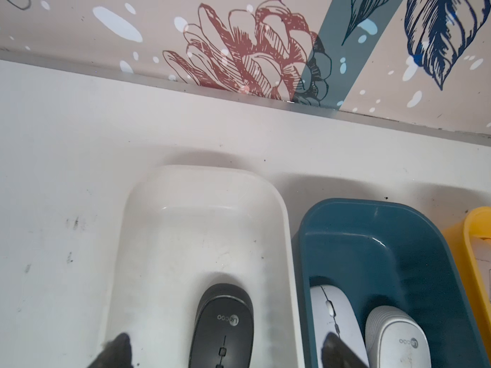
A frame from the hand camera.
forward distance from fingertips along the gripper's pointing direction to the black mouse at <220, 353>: 8 cm.
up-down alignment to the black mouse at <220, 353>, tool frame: Down by 12 cm.
